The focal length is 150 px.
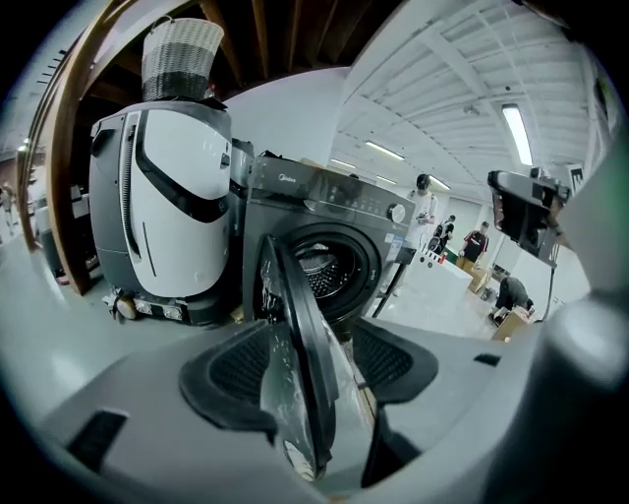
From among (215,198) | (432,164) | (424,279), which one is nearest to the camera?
(215,198)

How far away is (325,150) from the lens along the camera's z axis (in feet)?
5.578

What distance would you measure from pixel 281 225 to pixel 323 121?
1.882 meters

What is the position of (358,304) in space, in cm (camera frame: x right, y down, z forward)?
(20.9, 25.6, 65.9)

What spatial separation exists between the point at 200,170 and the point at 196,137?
134mm

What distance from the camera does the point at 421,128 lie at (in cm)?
222.7

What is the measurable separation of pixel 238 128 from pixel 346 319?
83.44 inches

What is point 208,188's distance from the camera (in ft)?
1.787

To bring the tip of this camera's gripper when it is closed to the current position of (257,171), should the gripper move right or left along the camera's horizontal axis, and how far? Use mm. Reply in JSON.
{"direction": "left", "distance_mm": 169}

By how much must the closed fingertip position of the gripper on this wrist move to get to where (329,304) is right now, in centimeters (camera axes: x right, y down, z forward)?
(6.8, 20.5, 56.8)

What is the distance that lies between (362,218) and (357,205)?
4.7 cm

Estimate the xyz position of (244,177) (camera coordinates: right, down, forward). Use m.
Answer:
(-0.617, -0.645, 1.174)

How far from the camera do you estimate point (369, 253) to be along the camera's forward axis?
548mm

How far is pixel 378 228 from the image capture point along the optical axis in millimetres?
507

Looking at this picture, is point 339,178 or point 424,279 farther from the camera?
point 424,279

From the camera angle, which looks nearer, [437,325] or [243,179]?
[243,179]

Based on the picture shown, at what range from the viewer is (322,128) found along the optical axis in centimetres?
155.5

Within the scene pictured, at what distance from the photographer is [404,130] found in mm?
2556

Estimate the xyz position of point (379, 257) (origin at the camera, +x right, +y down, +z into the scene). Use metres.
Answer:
(0.263, 0.028, 0.561)

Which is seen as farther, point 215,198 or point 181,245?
point 215,198

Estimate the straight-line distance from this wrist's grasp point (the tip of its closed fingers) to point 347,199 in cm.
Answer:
41.2

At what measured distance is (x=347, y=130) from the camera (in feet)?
11.462

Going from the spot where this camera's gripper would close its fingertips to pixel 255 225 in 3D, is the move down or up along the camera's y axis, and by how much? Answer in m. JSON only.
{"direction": "up", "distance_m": 0.127}

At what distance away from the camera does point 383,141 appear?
3452mm

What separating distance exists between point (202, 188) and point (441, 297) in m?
3.209

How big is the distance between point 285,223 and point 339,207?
17.6cm

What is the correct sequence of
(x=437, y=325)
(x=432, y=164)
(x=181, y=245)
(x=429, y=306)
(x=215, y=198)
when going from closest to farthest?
1. (x=181, y=245)
2. (x=215, y=198)
3. (x=437, y=325)
4. (x=429, y=306)
5. (x=432, y=164)
